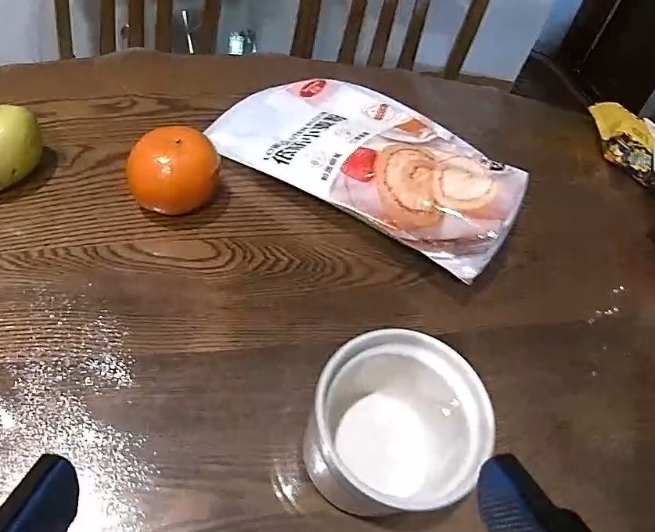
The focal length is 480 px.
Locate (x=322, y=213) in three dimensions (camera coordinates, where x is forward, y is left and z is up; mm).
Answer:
(350, 4, 39)

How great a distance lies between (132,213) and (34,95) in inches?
7.63

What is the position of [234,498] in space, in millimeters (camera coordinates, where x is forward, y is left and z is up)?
(217, 46, -116)

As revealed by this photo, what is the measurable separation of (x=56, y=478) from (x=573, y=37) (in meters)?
3.959

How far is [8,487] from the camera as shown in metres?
0.184

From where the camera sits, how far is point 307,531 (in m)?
0.216

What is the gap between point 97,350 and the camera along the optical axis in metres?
0.244

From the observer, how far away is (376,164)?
328 mm

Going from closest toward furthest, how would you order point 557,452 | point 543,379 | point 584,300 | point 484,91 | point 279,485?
point 279,485 < point 557,452 < point 543,379 < point 584,300 < point 484,91

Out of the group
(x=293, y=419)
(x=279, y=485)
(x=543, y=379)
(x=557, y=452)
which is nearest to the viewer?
(x=279, y=485)

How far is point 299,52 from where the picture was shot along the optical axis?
3.038 feet

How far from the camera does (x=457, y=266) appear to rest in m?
0.312

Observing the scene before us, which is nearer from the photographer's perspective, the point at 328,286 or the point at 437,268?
the point at 328,286

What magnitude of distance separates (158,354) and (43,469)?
0.168 m

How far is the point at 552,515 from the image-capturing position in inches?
3.15

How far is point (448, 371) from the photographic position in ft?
0.742

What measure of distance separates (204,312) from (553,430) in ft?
0.802

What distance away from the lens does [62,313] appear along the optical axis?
25.1cm

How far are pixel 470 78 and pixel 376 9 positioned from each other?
0.626m

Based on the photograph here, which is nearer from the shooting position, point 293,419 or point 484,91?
point 293,419

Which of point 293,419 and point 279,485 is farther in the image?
point 293,419

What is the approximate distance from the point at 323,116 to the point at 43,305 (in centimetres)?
25.9

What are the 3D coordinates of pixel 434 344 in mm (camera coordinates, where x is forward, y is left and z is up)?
(226, -52, -37)
